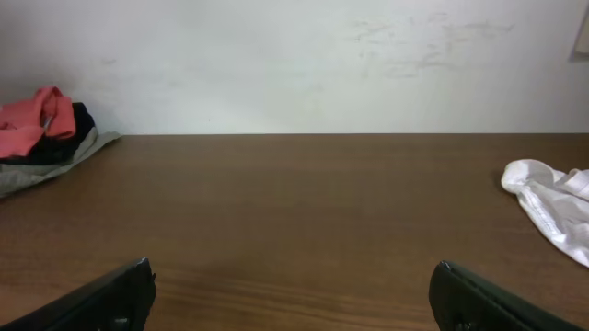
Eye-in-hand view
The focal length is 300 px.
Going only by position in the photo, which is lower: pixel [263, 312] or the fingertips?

Pixel [263, 312].

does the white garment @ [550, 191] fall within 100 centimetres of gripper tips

Yes.

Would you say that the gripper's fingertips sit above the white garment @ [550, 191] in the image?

No.

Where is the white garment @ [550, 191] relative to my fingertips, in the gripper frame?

Right 31.7 centimetres / down 11.0 centimetres / forward 24.7 centimetres.

